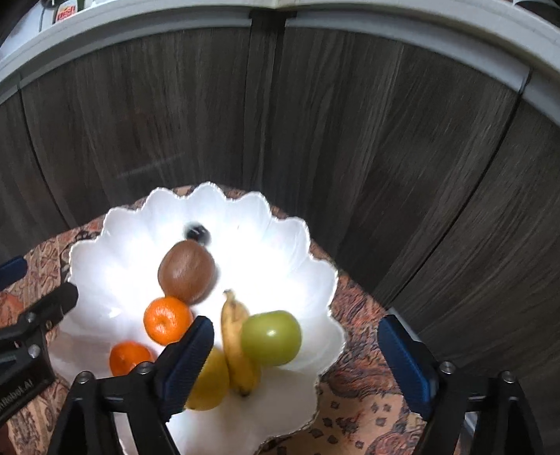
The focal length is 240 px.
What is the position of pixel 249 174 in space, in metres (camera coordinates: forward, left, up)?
(0.532, 0.068, 0.120)

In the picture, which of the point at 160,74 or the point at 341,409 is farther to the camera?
the point at 160,74

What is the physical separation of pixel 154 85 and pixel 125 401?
0.406m

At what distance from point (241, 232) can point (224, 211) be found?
32 millimetres

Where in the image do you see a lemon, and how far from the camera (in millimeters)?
(210,380), 139 millimeters

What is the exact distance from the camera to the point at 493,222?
0.151 metres

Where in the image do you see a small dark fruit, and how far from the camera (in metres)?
(197, 231), 0.268 metres

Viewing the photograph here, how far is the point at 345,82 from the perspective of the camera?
248mm

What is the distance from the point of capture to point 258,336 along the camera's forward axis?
0.173 m

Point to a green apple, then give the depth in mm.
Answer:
(271, 337), 169 mm

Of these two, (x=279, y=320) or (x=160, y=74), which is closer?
(x=279, y=320)

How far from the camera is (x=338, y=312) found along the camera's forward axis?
242mm

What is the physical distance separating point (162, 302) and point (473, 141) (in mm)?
304

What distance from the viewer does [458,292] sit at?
0.199 meters

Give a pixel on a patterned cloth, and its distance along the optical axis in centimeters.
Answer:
(369,431), 15.0 centimeters

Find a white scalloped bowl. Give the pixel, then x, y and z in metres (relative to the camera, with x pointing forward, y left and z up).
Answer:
(284,256), at (0.244, -0.005, -0.029)

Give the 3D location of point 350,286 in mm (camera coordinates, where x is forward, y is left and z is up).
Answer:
(261, -80, -67)

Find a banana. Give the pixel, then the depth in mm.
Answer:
(235,341), 183 mm

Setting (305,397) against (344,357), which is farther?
(344,357)

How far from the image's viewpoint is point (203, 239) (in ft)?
0.880

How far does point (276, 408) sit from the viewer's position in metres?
0.141

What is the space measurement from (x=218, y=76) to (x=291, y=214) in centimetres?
29.5

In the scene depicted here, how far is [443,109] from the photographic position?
161 millimetres
